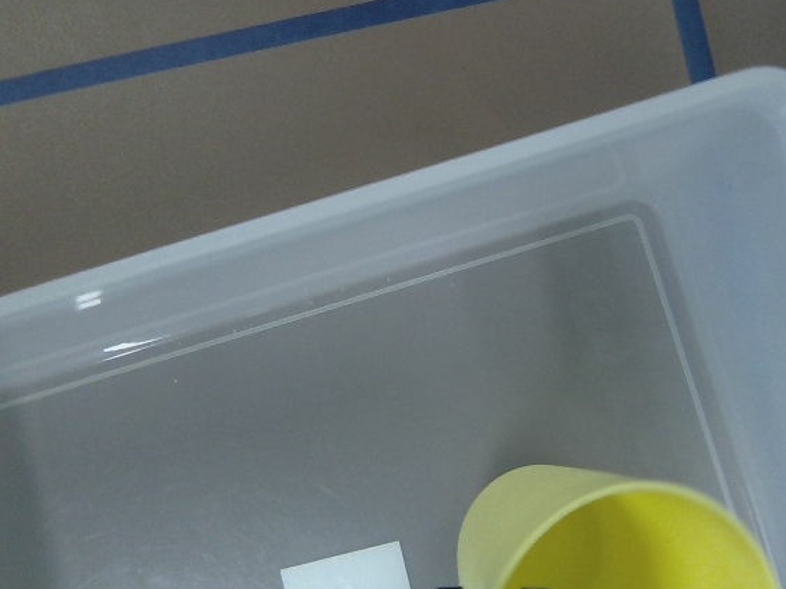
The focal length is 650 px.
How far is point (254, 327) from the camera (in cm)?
24.4
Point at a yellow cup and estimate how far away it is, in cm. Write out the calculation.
Position in the image: (627, 553)
Endpoints: (460, 536), (753, 536)
Size in the image = 753 - 460 = 293 px
Real size ≈ 9.3 cm
Distance from the camera = focal length * real size / size in the image = 650 * 9.3 / 293 = 20.6 cm
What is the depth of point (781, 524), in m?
0.234
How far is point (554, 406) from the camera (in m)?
0.241
